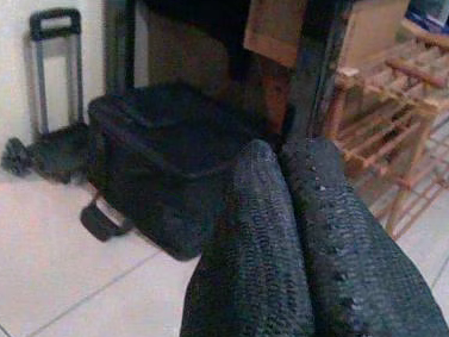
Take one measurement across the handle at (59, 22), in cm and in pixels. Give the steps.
Real span ≈ 13.2 cm
Edges: (30, 28), (79, 19)
Apparent span = √((79 - 30)² + (28 - 19)²) = 50 px
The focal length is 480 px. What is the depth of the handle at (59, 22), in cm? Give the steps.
Distance from the camera = focal length · real span / apparent span = 480 · 13.2 / 50 = 126.7 cm
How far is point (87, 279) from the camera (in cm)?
98.3
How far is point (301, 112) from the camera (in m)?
1.08
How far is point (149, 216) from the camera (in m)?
1.07
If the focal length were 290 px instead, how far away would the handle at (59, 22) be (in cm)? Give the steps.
Distance from the camera = focal length · real span / apparent span = 290 · 13.2 / 50 = 76.6 cm
